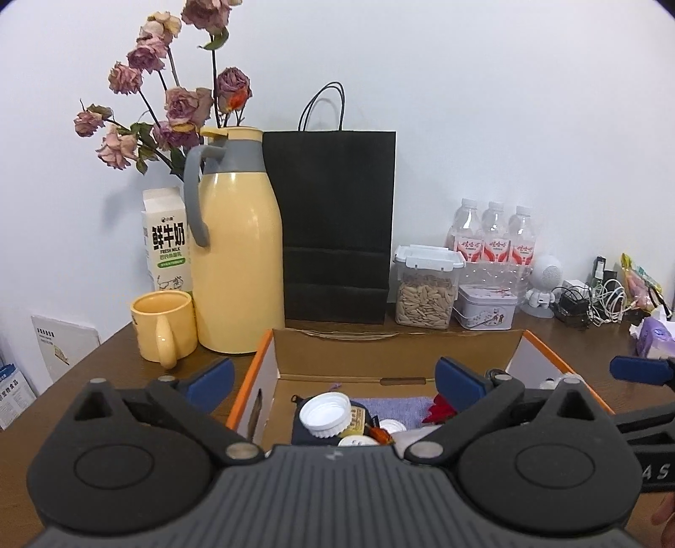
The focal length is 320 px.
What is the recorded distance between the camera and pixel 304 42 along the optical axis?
50.6 cm

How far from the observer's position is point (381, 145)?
0.461m

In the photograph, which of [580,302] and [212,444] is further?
[580,302]

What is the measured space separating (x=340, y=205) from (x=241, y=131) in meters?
0.201

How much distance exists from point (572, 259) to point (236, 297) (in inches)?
28.95

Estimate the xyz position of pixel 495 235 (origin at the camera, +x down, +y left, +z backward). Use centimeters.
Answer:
(-9.5, -32.4, -57.5)

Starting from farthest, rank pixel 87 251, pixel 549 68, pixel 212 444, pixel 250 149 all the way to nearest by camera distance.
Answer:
pixel 87 251 → pixel 549 68 → pixel 250 149 → pixel 212 444

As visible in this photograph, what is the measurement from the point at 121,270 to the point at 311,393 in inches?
25.27

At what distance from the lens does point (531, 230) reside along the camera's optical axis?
56.0 centimetres

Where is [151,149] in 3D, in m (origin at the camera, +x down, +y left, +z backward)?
(-0.233, 0.323, -0.447)

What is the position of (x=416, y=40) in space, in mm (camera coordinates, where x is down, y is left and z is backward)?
(-495, -165, -489)

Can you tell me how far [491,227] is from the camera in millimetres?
580

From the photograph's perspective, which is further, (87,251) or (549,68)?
(87,251)

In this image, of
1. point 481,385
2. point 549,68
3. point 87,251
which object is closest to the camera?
point 481,385

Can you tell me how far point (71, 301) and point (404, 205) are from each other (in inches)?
39.01

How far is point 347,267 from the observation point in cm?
52.7

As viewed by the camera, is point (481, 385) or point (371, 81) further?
point (371, 81)

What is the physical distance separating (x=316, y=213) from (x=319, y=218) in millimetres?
11

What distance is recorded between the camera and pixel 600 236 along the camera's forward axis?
1.898 feet

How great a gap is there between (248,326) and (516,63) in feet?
2.462

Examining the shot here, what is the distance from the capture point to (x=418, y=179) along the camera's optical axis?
58.3 centimetres

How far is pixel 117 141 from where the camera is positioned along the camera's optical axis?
1.204 ft

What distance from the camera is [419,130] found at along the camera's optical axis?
55.3 cm
